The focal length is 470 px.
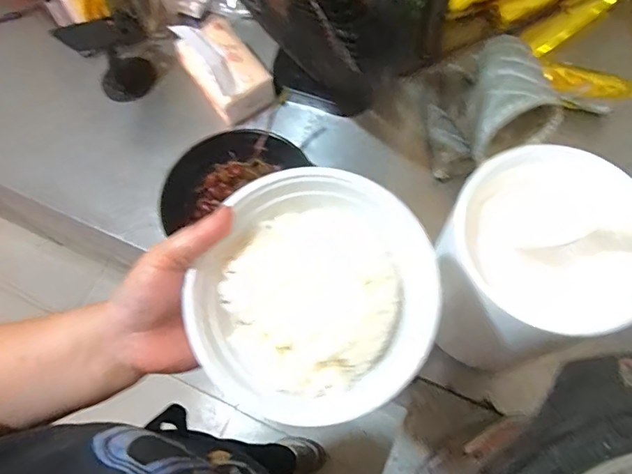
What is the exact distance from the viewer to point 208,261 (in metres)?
0.333

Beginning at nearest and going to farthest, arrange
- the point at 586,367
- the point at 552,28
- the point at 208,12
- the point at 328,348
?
the point at 328,348 < the point at 586,367 < the point at 552,28 < the point at 208,12

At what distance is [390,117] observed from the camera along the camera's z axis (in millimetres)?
778

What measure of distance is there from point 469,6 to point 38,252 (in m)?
1.415

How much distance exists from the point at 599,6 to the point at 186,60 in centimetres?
64.2

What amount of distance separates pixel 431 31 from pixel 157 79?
0.447 meters

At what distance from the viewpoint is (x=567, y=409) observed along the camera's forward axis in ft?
1.063

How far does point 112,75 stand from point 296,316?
646 millimetres

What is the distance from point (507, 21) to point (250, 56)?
405mm

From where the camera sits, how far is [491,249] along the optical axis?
16.59 inches

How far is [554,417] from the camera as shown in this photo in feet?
1.063

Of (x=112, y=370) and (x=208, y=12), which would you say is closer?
(x=112, y=370)

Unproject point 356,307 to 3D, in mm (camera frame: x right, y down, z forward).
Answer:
(26, 46, 309)

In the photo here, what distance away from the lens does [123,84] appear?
768 millimetres

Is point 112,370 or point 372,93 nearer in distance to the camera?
point 112,370

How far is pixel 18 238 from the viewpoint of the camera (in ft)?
4.920

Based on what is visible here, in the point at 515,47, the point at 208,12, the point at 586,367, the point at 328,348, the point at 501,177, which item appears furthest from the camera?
the point at 208,12

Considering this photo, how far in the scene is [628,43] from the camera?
2.600 ft

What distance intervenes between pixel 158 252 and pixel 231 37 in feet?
1.693

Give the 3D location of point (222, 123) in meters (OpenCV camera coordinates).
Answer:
(-0.146, -0.178, 0.737)

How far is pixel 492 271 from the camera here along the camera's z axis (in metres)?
0.416

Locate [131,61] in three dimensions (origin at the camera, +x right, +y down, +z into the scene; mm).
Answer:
(-304, -289, 776)

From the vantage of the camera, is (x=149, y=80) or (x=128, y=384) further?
(x=149, y=80)
